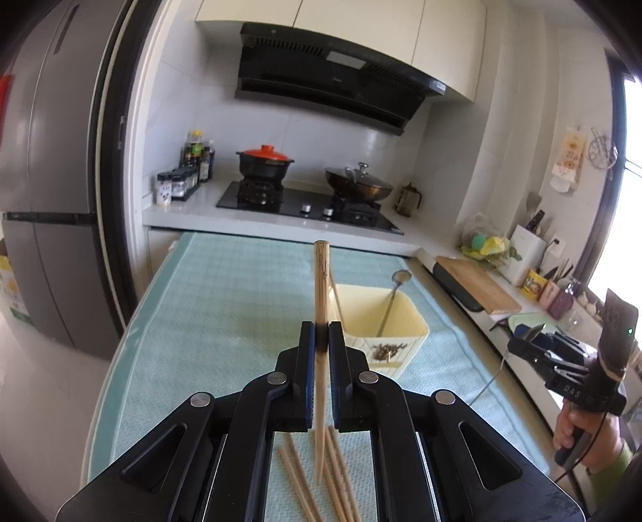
point (415, 133) distance from lens - 123.4 cm
point (176, 91) distance to camera - 64.0 cm
point (430, 148) camera distance - 118.2 cm
